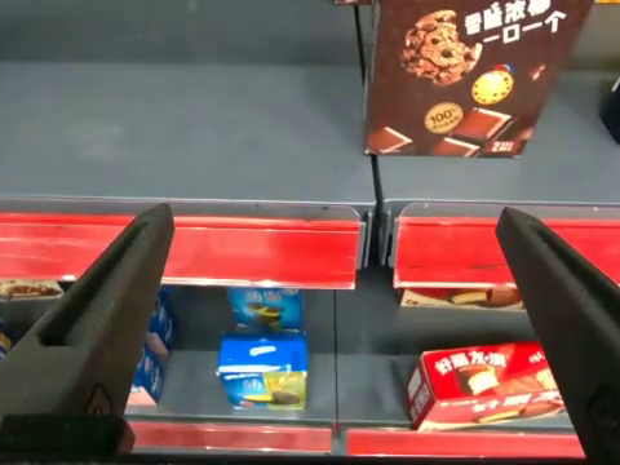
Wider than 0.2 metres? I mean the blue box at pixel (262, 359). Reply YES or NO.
NO

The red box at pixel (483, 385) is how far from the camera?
0.449 metres

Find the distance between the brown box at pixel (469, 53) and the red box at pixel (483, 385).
0.367 metres

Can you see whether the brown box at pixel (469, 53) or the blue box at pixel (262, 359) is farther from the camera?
the blue box

